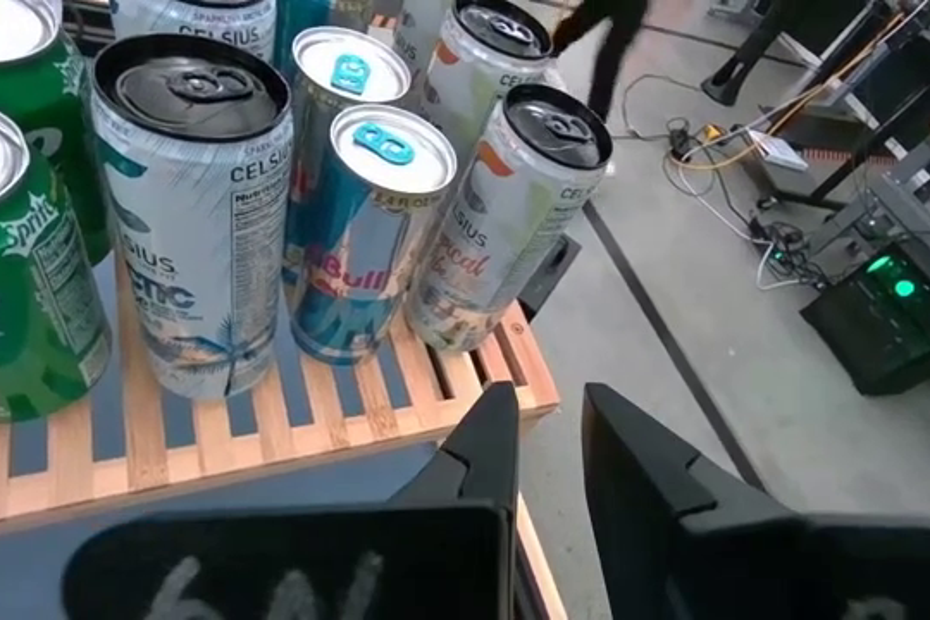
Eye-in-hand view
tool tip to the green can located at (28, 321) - 19.0 cm
